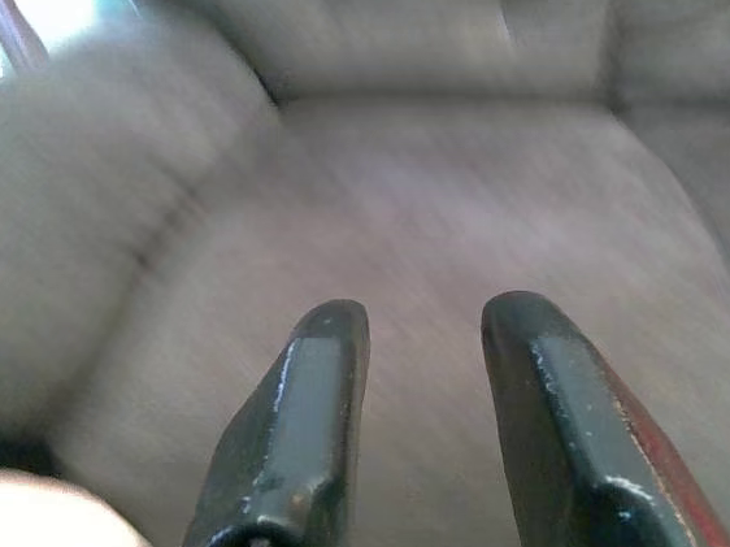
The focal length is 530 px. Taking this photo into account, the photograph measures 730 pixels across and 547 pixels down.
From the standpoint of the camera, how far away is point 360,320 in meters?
0.089

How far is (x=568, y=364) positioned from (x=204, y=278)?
0.386 metres

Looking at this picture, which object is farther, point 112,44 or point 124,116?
point 112,44

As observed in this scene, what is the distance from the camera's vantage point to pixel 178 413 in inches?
14.76

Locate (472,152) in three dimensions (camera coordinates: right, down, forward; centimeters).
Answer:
(10.8, -12.2, 52.3)

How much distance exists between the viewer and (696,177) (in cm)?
51.7

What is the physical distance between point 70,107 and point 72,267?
0.510 ft

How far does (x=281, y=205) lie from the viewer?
475 millimetres

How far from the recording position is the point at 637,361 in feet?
1.198

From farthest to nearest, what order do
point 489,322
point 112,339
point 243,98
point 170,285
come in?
point 243,98, point 170,285, point 112,339, point 489,322

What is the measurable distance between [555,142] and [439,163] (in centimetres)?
14.0

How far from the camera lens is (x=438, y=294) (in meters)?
0.390

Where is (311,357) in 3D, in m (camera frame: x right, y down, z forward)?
(-0.007, 0.011, 0.070)

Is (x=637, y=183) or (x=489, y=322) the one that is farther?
(x=637, y=183)

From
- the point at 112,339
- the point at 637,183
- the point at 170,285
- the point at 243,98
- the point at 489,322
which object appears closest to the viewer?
the point at 489,322

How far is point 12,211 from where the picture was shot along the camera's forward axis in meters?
0.334

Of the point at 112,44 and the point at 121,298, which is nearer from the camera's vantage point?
the point at 121,298

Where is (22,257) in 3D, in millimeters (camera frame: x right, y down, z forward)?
(-207, -10, 323)

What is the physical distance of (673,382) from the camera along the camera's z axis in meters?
0.361

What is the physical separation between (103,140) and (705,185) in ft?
1.802

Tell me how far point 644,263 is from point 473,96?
38.1 cm

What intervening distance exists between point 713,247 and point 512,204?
171mm

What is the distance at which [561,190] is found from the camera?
0.466 meters
